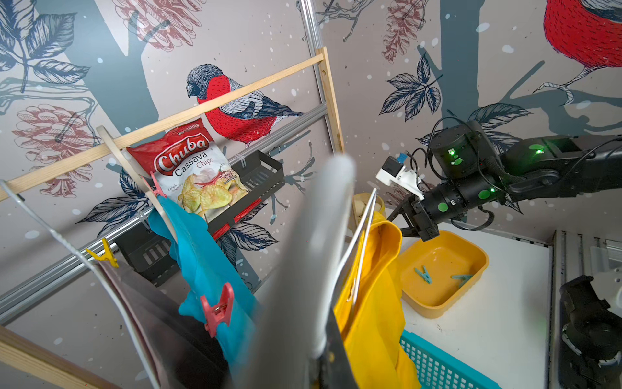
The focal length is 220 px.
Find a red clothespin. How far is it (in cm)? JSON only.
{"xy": [219, 312], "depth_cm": 17.9}
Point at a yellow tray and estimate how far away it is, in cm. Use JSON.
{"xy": [448, 254], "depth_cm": 67.2}
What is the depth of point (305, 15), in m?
0.769
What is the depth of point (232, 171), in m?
0.566
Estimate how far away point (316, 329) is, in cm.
6.9
